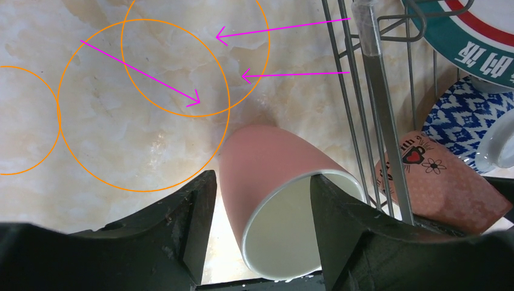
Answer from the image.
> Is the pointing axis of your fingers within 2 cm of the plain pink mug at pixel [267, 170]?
yes
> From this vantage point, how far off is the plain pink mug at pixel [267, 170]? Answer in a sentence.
Along the camera's viewing axis, the plain pink mug at pixel [267, 170] is 14.6 cm out.
